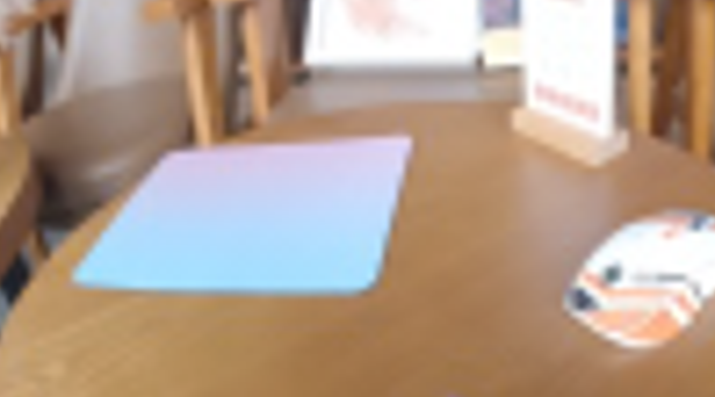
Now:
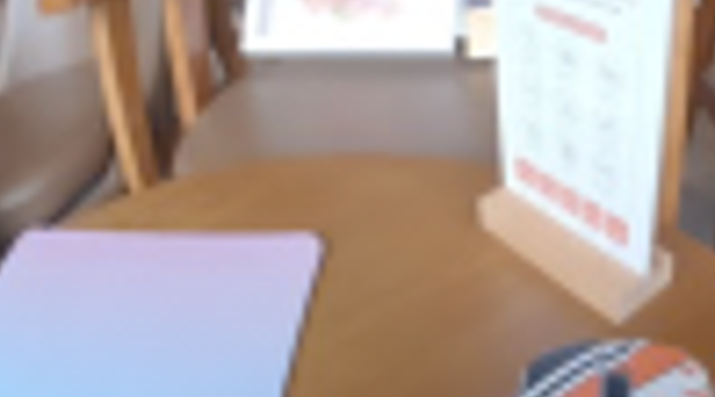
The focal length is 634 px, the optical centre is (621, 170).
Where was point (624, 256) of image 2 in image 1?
[598, 129]
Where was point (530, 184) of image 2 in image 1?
[542, 99]
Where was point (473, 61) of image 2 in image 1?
[489, 70]
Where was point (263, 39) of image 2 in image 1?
[322, 53]
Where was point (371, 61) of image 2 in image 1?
[409, 71]
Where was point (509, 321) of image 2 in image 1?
[531, 167]
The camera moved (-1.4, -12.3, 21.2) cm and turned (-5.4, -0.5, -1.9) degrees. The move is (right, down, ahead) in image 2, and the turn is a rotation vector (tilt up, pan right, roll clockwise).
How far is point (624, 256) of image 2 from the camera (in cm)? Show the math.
Same point in image 1: (598, 129)
Lens distortion: small
Corrected for the turn = (598, 129) rotated by (5.4, 0.5, 1.9) degrees = (606, 68)
Disparity in y = 68 - 256 = -188 px
Pixels from centre = 68 - 170 = -102 px
Depth = (focal length × move down - pixels from centre × move ahead) / disparity = (634 × (-12.3) - (-102) × 21.2) / (-188) = (-7798.2 - (-2162.4)) / (-188) = -5635.8 / (-188) = 30.0 cm
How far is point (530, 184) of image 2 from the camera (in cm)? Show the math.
Same point in image 1: (542, 99)
Lens distortion: small
Corrected for the turn = (542, 99) rotated by (5.4, 0.5, 1.9) degrees = (550, 35)
Disparity in y = 35 - 184 = -149 px
Pixels from centre = 35 - 170 = -135 px
Depth = (focal length × move down - pixels from centre × move ahead) / disparity = (634 × (-12.3) - (-135) × 21.2) / (-149) = (-7798.2 - (-2862)) / (-149) = -4936.2 / (-149) = 33.1 cm
